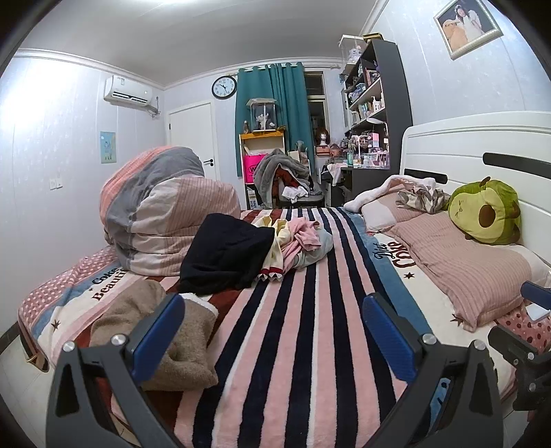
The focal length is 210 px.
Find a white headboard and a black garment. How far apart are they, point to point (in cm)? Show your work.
White headboard: at (446, 156), depth: about 81.9 cm
Black garment: at (228, 251), depth: about 59.7 cm
Offset in the image plane: about 119.1 cm
Depth offset = 81.9 - 59.7 = 22.2 cm
Straight-line distance = sqrt(offset in the image plane^2 + depth offset^2) = sqrt(119.1^2 + 22.2^2) = 121.2 cm
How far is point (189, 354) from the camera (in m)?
0.260
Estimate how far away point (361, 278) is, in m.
0.593
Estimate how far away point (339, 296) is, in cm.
51.6
